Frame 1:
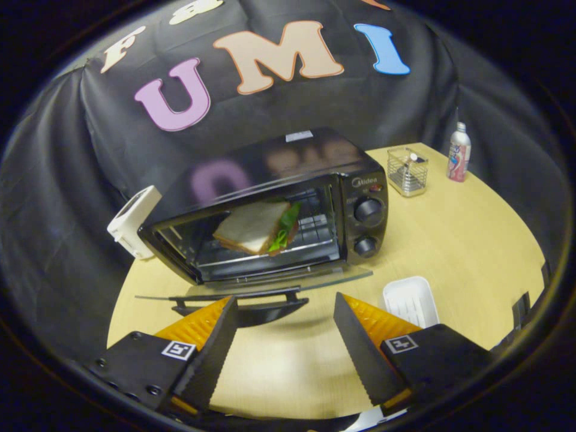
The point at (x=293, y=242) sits 32.6cm from the camera.
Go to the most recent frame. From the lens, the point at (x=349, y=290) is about 28.3cm away.
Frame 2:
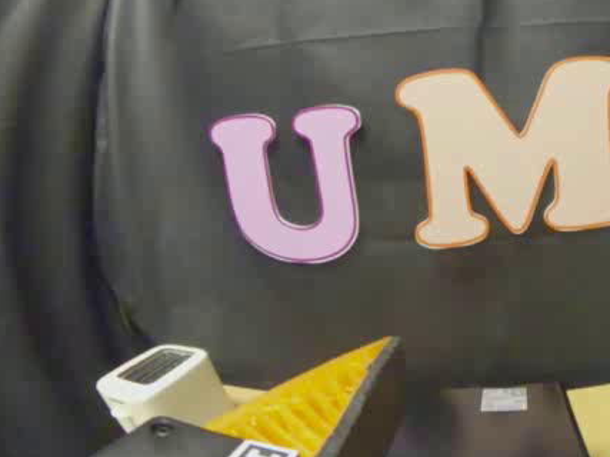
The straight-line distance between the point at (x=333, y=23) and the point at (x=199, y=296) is 65.9cm.
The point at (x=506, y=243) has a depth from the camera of 69.2cm.
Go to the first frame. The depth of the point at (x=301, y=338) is 23.2cm.
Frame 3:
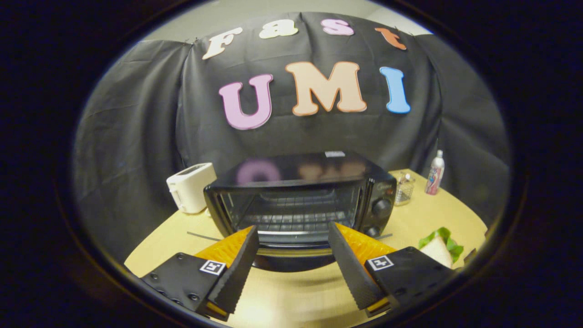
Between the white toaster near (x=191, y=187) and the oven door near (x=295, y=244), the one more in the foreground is the oven door.
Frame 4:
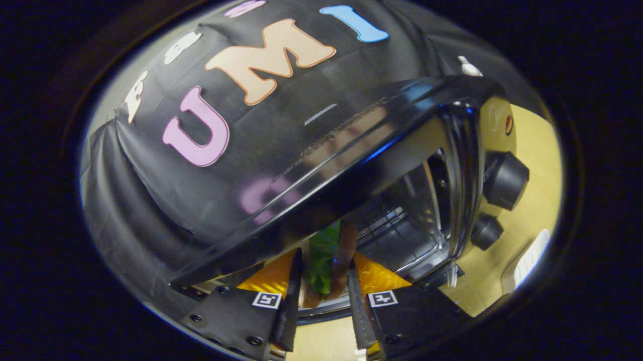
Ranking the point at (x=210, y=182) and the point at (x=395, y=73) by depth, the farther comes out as the point at (x=210, y=182).
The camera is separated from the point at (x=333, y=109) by 46.6cm.
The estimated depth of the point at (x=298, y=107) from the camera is 44.6cm.
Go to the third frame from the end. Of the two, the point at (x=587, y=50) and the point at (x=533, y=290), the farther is the point at (x=533, y=290).
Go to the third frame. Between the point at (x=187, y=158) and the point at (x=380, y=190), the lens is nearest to the point at (x=380, y=190).
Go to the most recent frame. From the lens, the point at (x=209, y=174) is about 52.4cm away.
